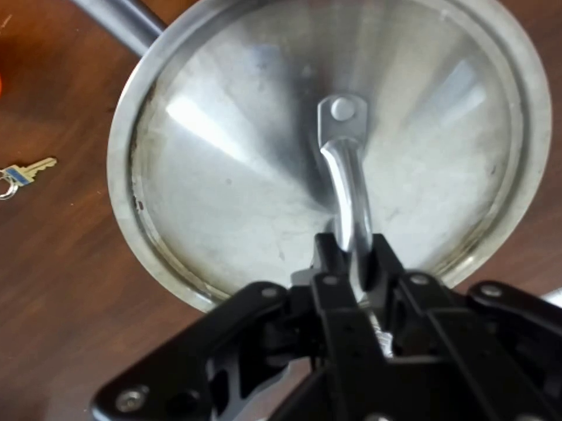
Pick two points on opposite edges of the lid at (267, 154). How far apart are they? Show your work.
True span ~ 17.7 cm
Edge pixels: (108, 154), (547, 154)
Span in pixels = 547 - 108 = 439 px
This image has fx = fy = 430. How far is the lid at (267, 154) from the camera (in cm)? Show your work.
Distance from the camera = focal length * true span / span in pixels = 430 * 17.7 / 439 = 17.3 cm
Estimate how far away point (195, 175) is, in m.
0.176
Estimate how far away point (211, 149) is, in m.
0.171
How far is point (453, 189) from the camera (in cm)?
18.3
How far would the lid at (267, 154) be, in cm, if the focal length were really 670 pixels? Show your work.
Distance from the camera = focal length * true span / span in pixels = 670 * 17.7 / 439 = 27.0 cm
